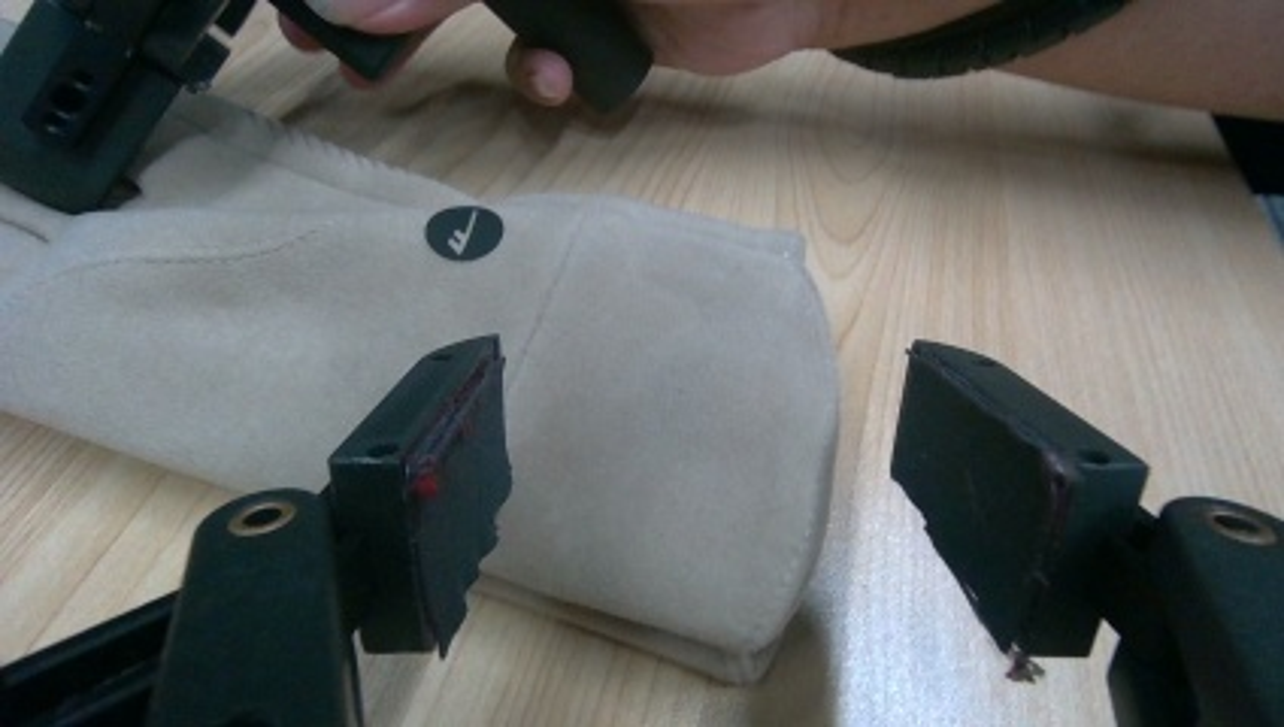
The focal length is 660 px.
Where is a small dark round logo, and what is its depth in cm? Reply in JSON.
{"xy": [464, 228], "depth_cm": 11.6}
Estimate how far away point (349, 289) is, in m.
0.11
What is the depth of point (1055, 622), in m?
0.07
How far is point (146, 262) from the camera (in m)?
0.11
